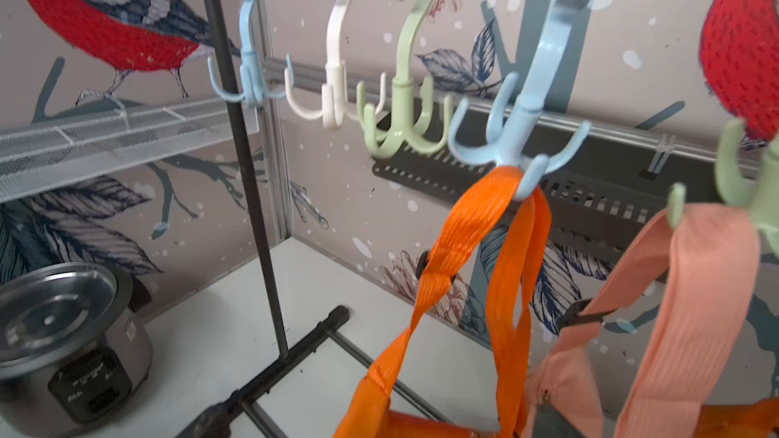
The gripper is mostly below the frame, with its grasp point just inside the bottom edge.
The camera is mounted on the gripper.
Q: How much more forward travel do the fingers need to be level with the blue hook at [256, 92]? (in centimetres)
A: Looking down the gripper's axis, the fingertips are behind the blue hook at [256, 92] by 30.0 cm.
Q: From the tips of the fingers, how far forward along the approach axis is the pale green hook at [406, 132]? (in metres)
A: The forward distance from the fingertips along the tool axis to the pale green hook at [406, 132] is 0.188 m.
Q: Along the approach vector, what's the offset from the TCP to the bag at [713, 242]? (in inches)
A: Along where the gripper points, the separation between its tips and the bag at [713, 242] is 2.8 in.
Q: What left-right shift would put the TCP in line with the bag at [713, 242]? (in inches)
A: The off-center distance of the bag at [713, 242] from the gripper centerline is 5.8 in right.
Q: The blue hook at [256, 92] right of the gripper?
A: No
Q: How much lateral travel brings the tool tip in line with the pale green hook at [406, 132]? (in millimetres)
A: For the fingers to line up with the pale green hook at [406, 132], the hand should shift 18 mm right.
